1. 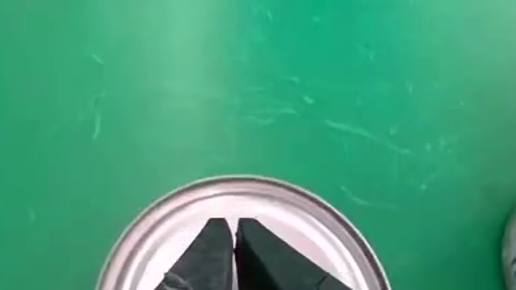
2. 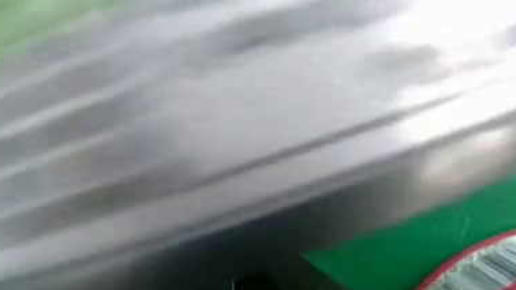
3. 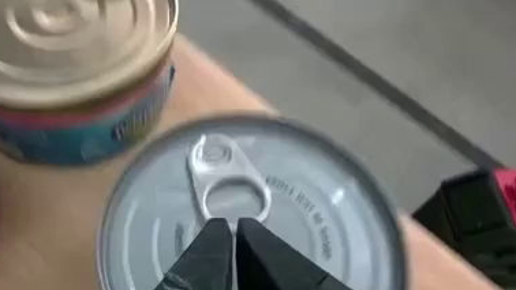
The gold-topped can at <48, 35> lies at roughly 139 millimeters from the camera.
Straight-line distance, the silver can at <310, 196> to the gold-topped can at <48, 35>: 98 millimeters.
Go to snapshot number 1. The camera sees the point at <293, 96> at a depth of 198 millimeters.
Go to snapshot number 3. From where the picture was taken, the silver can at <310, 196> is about 133 millimeters away.
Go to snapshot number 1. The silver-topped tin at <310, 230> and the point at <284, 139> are 62 millimeters apart.
